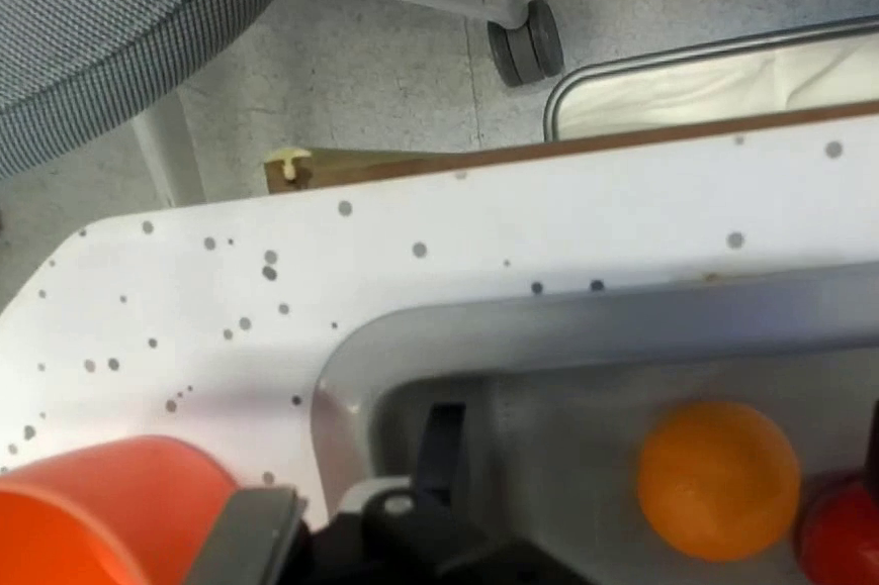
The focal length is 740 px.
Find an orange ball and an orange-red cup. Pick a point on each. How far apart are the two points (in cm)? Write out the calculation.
Orange ball: pixel (720, 462), depth ~ 16.1 cm
Orange-red cup: pixel (50, 548), depth ~ 16.8 cm
Difference across the image ~ 15.2 cm
Depth difference = 16.8 - 16.1 = 0.7 cm
Total distance = sqrt(difference across the image**2 + depth difference**2) = sqrt(15.2**2 + 0.7**2) = 15.2 cm
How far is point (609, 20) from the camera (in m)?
0.655
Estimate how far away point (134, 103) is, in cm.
29.8
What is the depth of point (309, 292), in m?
0.162
